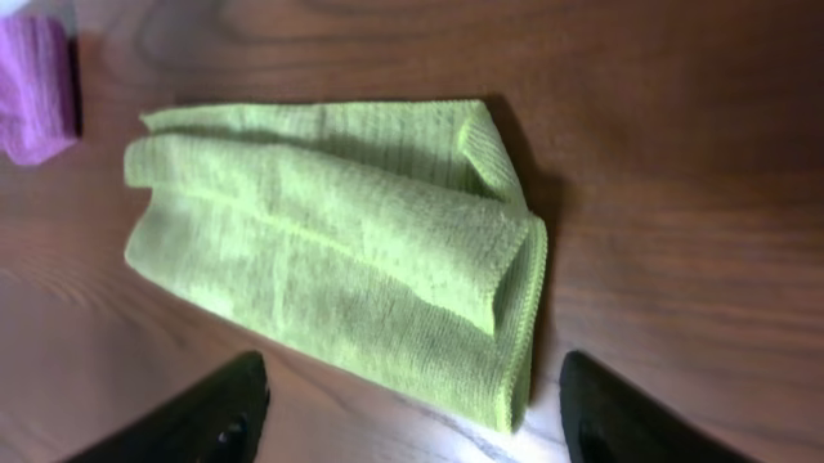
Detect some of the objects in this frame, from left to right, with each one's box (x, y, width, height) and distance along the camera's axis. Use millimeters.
1. purple cloth: [0, 17, 77, 148]; 410 mm
2. light green cloth: [125, 100, 421, 332]; 178 mm

